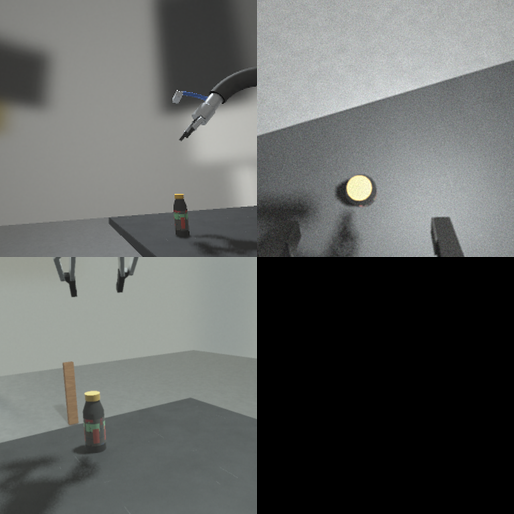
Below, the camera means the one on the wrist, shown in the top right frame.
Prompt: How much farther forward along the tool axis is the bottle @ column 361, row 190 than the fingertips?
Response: 16cm

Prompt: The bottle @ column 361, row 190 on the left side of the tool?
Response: yes

